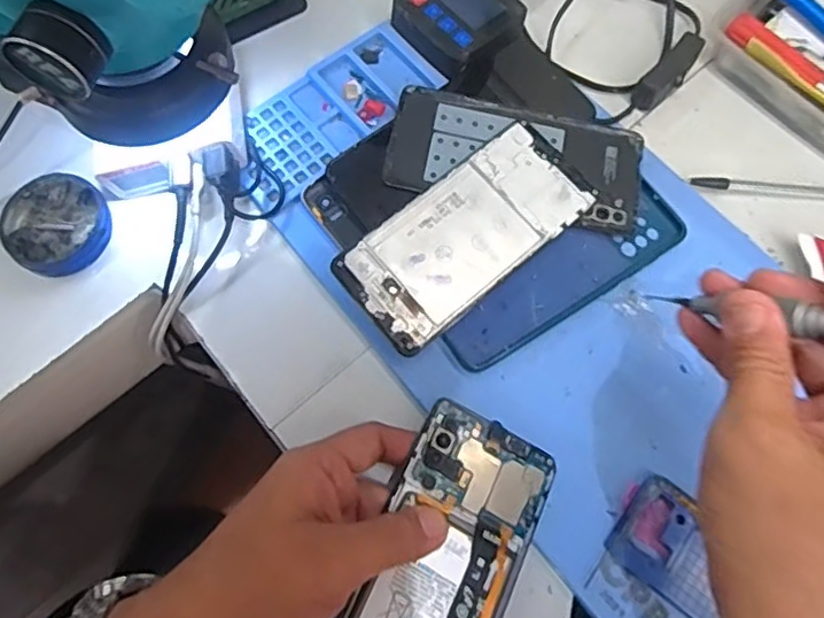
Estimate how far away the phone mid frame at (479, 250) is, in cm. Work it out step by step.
Edge pixels: (367, 313), (553, 156)
Actual size ≈ 14.3 cm
Size in pixels = sqrt((553 - 367)^2 + (313 - 156)^2) = 243 px
Focal length ≈ 690 px
Depth = focal length * actual size / size in pixels = 690 * 14.3 / 243 = 40.6 cm
